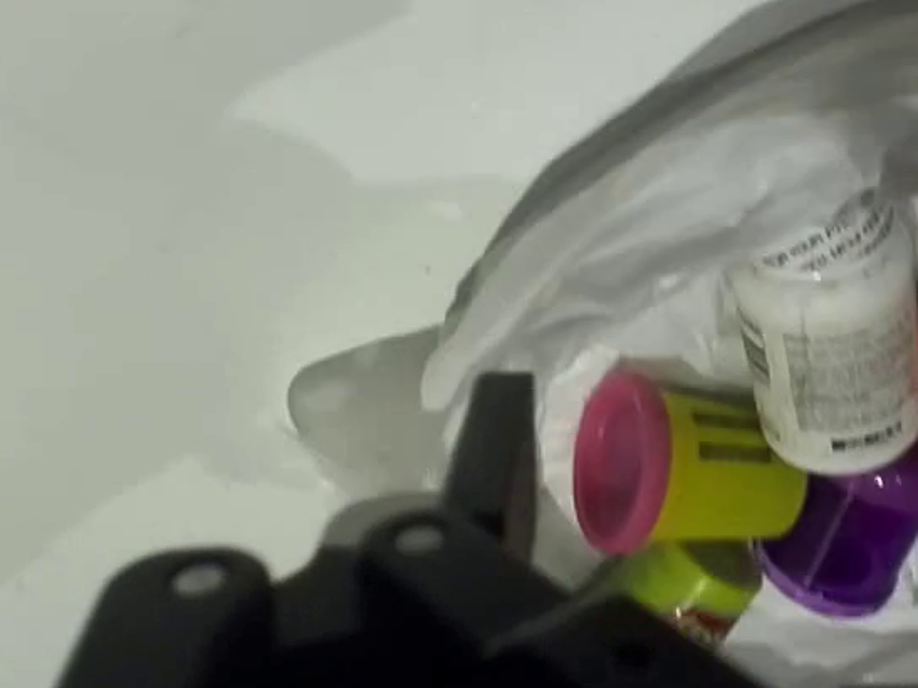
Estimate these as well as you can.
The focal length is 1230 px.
If you cut out the white bottle at (823, 292) and the pink lid and pasted them in a row keeping their left-to-right order, which would be leftmost, the white bottle at (823, 292) or the pink lid?
Options: the pink lid | the white bottle
-> the pink lid
Is a leftward sweep from the image centre the one that risks meeting the pink lid?
Options: yes | no
-> no
